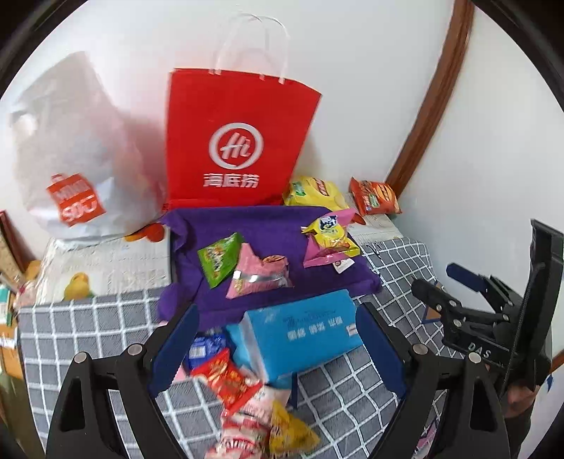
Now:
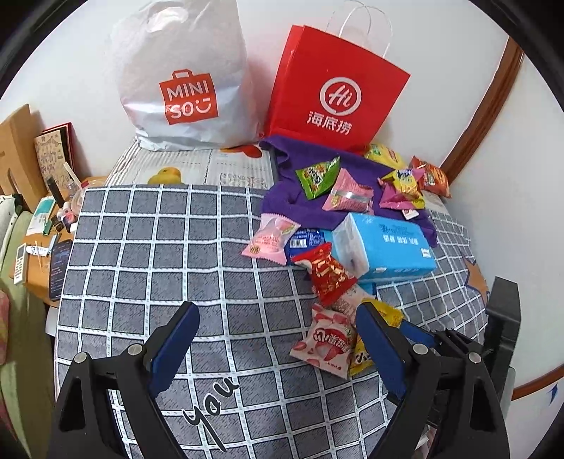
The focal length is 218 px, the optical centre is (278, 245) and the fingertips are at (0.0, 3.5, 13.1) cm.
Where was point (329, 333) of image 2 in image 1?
[238, 440]
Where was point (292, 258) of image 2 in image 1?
[192, 372]
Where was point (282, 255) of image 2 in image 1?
[181, 370]
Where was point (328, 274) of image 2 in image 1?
[225, 388]
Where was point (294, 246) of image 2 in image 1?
[193, 356]
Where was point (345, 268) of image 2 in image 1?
[250, 373]
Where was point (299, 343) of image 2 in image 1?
[210, 449]
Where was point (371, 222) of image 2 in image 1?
[273, 319]
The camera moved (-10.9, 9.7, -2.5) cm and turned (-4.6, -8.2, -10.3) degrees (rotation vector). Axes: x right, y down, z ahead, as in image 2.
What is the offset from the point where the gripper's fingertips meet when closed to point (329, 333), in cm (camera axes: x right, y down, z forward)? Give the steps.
Same point in image 1: (238, 440)
Lens distortion: too large to triangulate
Depth by eye ~ 20.8 cm
Right of the camera ~ 5.4 cm
Down from the camera ~ 9.2 cm
From the fingertips = (right, down, depth) - fingertips = (5.4, 9.2, 20.8) - (0.0, 3.5, 13.1) = (5.4, 5.7, 7.7) cm
Is that point where the fingertips would close? no
